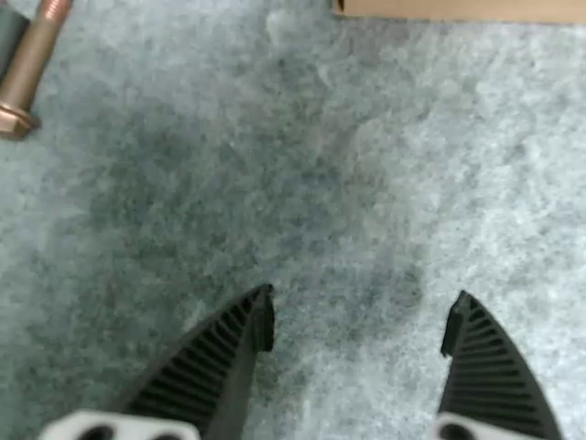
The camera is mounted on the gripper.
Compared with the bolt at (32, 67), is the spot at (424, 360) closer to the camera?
Yes.
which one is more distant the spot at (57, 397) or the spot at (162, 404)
spot at (57, 397)
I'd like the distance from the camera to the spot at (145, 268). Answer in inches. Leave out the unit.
6
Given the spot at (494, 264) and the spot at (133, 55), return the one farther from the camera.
spot at (133, 55)
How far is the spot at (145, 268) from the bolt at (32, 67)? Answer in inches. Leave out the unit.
3
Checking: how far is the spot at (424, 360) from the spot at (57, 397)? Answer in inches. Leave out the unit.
5
